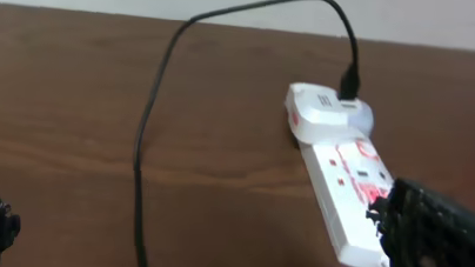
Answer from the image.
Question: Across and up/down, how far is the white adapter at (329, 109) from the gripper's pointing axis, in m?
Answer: right by 0.126 meters and down by 0.095 meters

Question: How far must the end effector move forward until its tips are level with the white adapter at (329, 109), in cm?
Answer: 22.8 centimeters

